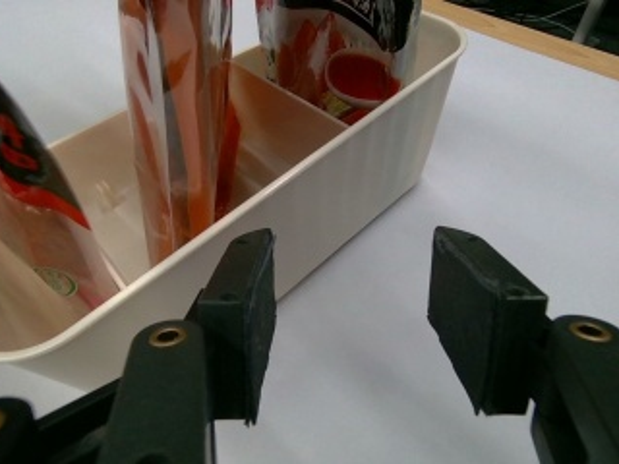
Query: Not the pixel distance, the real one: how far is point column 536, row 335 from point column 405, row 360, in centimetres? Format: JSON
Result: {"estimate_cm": 13.3}
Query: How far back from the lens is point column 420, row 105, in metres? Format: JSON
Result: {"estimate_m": 0.191}
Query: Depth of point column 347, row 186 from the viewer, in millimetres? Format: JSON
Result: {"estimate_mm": 186}
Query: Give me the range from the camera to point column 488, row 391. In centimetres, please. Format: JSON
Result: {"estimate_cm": 7.6}
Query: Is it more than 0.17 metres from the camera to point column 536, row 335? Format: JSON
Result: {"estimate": false}
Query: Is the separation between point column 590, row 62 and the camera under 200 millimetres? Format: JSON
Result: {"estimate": false}
